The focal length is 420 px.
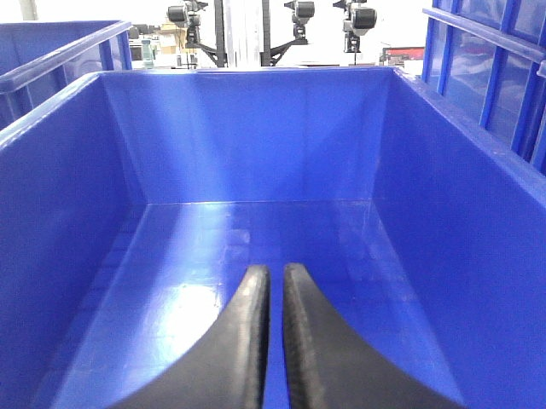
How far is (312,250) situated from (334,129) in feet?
0.484

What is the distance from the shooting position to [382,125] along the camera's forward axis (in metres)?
0.497

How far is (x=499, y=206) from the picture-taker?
25.5cm

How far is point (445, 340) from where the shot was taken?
0.328 metres

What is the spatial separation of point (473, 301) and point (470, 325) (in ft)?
0.058

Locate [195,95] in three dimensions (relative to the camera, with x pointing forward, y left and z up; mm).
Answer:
(478, 85, 108)

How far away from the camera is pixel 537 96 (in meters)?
0.540

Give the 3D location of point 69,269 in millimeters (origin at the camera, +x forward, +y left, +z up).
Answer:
(374, 177, -69)

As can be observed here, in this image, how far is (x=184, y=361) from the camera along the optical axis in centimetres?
7.2

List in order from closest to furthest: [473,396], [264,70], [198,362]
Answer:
[198,362]
[473,396]
[264,70]

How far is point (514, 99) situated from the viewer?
1.949ft

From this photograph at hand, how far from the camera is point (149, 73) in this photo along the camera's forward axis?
46.8 cm

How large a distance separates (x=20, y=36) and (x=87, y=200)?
644 mm

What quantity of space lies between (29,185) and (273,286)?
0.225 meters

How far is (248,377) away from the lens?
66 millimetres

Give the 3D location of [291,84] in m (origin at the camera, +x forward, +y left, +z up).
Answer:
(0.473, -0.023, 0.120)

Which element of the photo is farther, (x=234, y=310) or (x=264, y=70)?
(x=264, y=70)

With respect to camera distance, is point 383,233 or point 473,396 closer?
point 473,396

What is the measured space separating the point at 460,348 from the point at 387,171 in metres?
0.221

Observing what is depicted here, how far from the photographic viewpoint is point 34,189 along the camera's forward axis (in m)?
0.325

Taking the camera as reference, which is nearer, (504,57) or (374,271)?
(374,271)

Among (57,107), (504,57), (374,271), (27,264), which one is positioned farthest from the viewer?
(504,57)

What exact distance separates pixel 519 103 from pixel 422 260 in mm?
343
